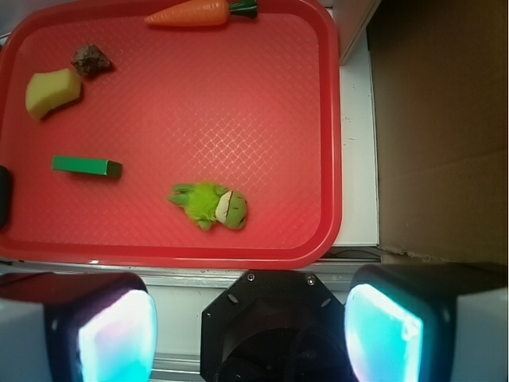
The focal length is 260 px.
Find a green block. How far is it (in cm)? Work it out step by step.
Pixel: (86, 166)
Endpoints: (53, 161), (122, 170)
Span in pixels = sqrt((122 - 53)^2 + (170 - 161)^2) = 70 px
Actual span: about 6.9 cm
Distance from the camera = focal length * actual span / span in pixels = 260 * 6.9 / 70 = 25.6 cm
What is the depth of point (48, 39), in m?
0.303
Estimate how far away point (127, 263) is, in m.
0.273
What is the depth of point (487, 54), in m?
0.128
